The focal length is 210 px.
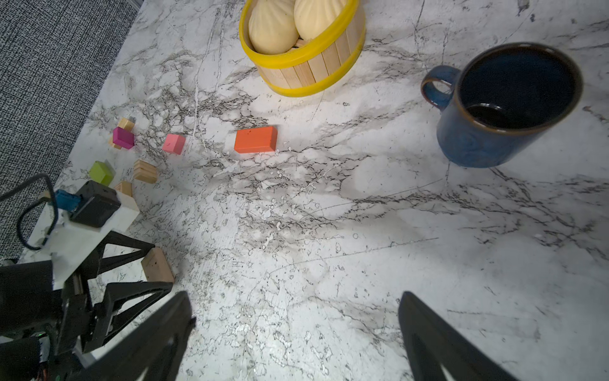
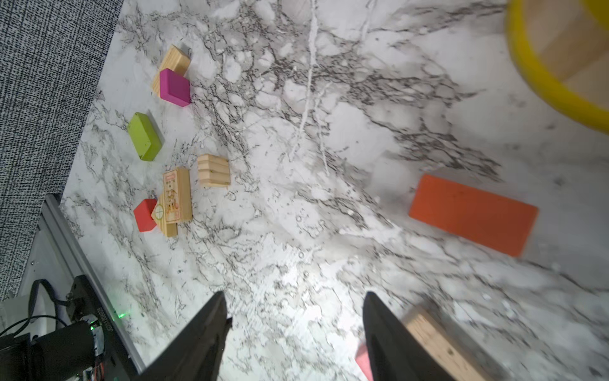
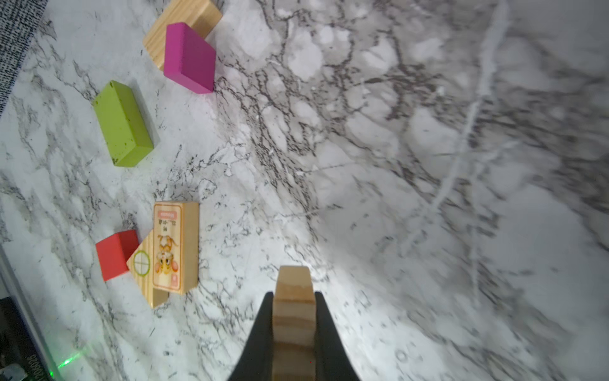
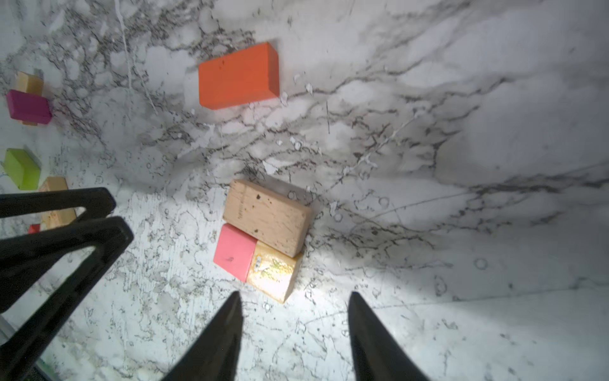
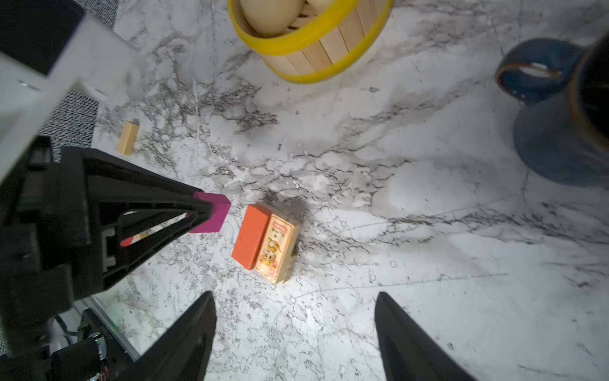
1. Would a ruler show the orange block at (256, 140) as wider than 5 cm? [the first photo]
No.
